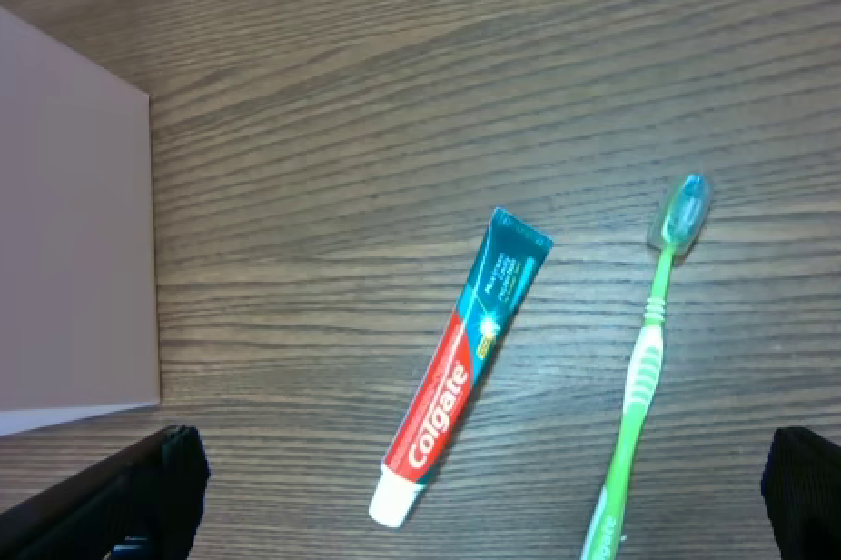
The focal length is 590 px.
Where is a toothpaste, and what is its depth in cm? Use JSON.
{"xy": [514, 248], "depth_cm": 26.9}
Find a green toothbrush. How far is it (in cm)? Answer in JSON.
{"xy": [676, 224], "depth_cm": 24.9}
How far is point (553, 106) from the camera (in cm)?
29.5
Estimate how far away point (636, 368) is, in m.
0.25
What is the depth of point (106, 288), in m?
0.29
